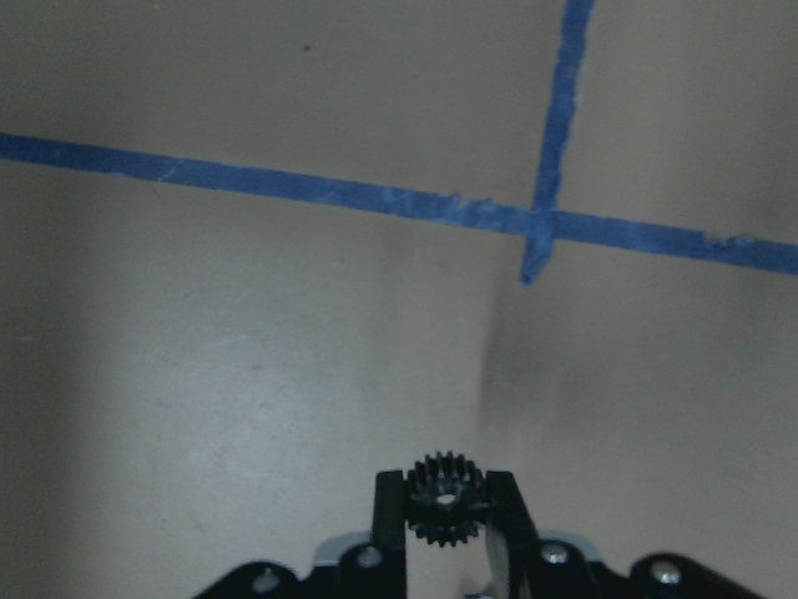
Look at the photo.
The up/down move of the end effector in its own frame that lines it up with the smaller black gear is 0.5 cm up.
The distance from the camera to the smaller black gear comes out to 15.1 cm.
